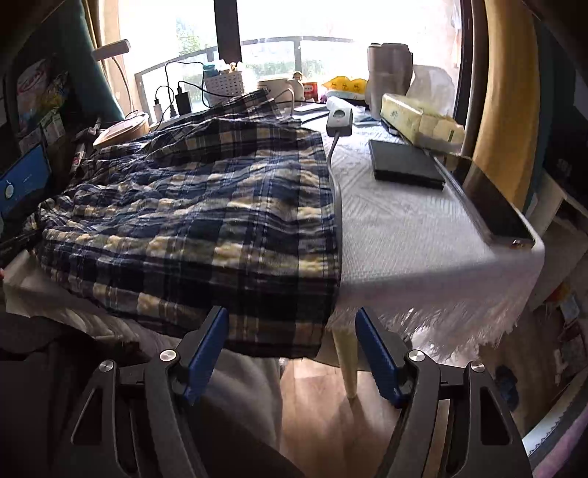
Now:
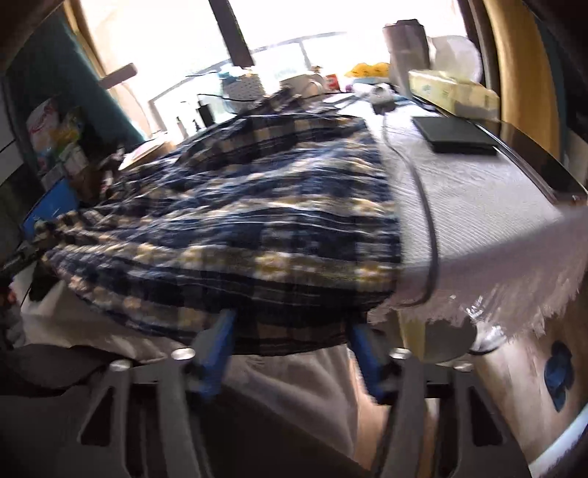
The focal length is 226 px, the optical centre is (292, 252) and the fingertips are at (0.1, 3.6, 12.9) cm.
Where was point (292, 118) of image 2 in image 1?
[255, 126]
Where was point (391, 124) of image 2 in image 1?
[347, 144]
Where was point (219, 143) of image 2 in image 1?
[185, 140]
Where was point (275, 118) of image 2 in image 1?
[239, 124]
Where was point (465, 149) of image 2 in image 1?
[409, 181]
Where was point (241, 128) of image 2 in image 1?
[207, 129]
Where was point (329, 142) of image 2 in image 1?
[285, 152]
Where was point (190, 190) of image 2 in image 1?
[154, 182]
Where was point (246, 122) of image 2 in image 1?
[213, 124]
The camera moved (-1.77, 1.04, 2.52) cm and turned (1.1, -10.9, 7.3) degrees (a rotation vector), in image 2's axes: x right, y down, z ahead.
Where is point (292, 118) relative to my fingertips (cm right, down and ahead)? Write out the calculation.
Match in image 1: (255, 126)
Lens distortion: too large to triangulate
Depth by eye ≈ 23.2 cm
Right of the camera ≈ -0.1 cm
Down from the camera ≈ -15.7 cm
From the fingertips = (right, down, depth) - fingertips = (-0.1, -15.7, 23.2) - (0.1, 3.6, 12.9) = (-0.2, -19.3, 10.3) cm
Between the fingers? no
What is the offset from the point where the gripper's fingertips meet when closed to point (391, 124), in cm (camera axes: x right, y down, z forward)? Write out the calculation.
Match in image 1: (347, 144)
Lens distortion: too large to triangulate
Depth by eye ≈ 22.2 cm
Right of the camera ≈ 11.9 cm
Down from the camera ≈ -15.4 cm
From the fingertips = (right, down, depth) - fingertips = (11.9, -15.4, 22.2) - (0.1, 3.6, 12.9) = (11.8, -19.0, 9.3) cm
Between the fingers? no
